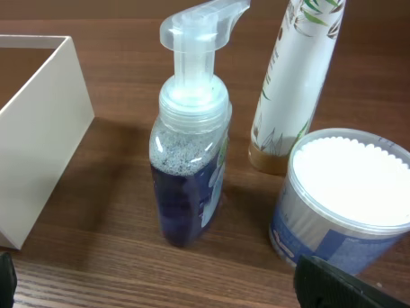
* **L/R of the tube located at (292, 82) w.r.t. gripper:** right
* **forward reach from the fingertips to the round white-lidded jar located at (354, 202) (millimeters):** 69
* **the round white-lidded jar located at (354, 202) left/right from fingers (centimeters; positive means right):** 10.9
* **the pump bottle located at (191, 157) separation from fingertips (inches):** 3.3
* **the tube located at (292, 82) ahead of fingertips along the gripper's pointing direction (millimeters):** 145
